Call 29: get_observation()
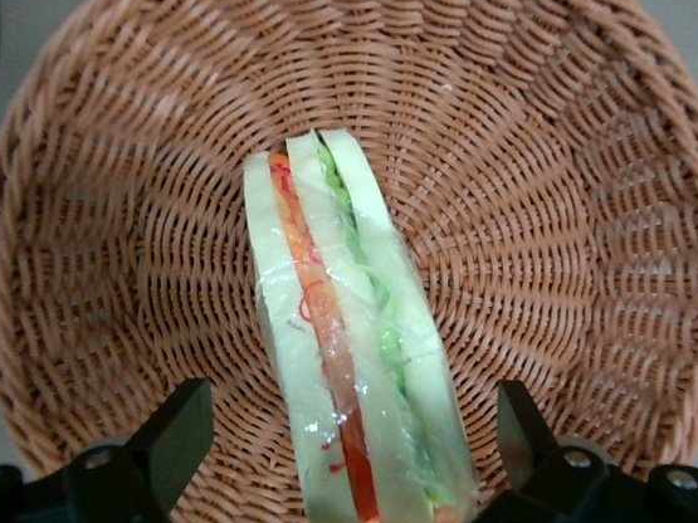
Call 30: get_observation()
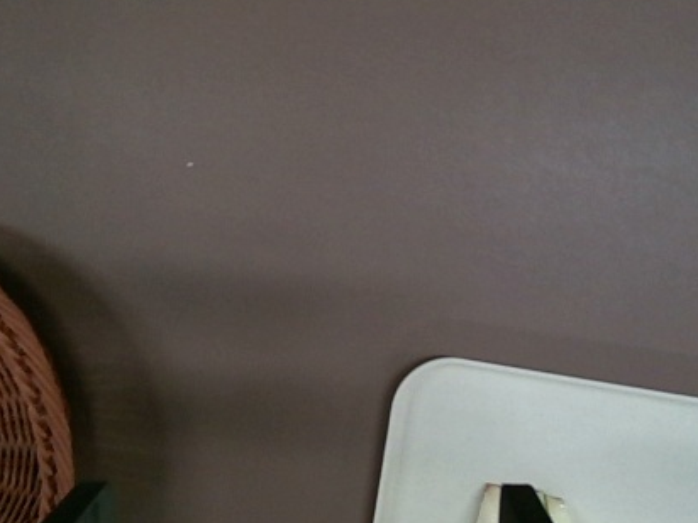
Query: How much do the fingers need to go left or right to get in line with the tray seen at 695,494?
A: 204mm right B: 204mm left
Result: A
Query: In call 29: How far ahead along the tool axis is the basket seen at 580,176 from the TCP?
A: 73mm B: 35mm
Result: A
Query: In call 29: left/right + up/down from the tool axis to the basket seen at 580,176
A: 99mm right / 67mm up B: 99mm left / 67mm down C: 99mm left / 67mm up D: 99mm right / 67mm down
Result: A
